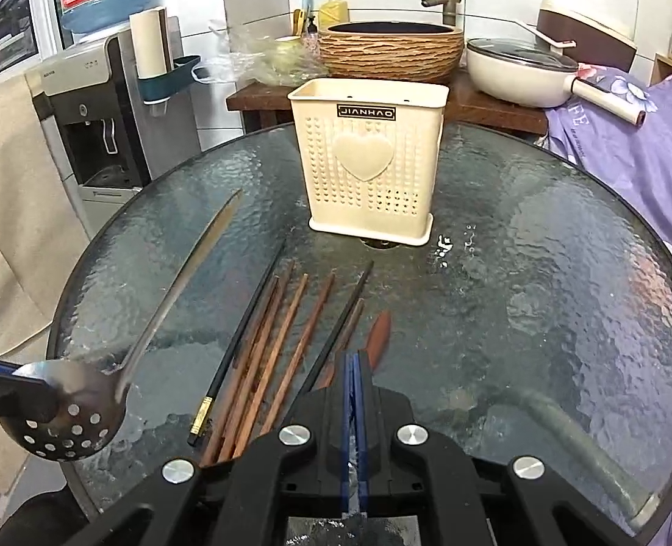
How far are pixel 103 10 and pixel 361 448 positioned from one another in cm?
106.0

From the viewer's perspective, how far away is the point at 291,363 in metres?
0.293

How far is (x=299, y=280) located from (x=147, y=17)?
2.428 ft

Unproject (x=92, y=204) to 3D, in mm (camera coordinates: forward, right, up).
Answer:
(987, -766, 209)

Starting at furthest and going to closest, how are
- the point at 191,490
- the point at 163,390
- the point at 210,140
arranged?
the point at 210,140, the point at 163,390, the point at 191,490

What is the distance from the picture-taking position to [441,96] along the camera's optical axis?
32.6 centimetres

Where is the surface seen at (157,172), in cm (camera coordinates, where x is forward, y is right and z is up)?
(93.3, -49.7, 27.6)

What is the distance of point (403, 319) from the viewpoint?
12.85 inches

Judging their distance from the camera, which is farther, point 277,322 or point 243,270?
point 243,270

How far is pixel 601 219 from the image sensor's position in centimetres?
41.5

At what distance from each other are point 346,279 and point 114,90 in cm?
76.8

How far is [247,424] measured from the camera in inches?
9.94

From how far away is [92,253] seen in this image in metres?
0.432

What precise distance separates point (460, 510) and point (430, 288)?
305 mm

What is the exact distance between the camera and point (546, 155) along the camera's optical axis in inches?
21.92

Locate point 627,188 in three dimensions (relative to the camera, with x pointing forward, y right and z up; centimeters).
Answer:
(59.2, 60.5, 17.3)

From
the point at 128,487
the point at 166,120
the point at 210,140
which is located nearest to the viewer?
the point at 128,487

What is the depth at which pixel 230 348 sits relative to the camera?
30.8cm

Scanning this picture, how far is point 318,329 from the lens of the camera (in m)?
0.325

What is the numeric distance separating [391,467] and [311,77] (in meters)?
0.966

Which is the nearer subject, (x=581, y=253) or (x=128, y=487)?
(x=128, y=487)

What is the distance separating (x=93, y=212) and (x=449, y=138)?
1.058 metres

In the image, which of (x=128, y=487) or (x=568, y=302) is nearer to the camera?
(x=128, y=487)
